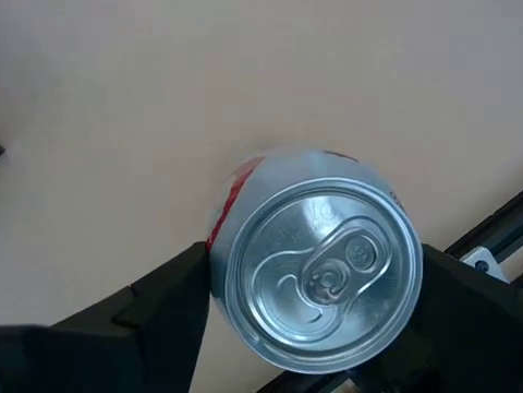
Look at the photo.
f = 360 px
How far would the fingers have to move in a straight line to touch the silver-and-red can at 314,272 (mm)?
16
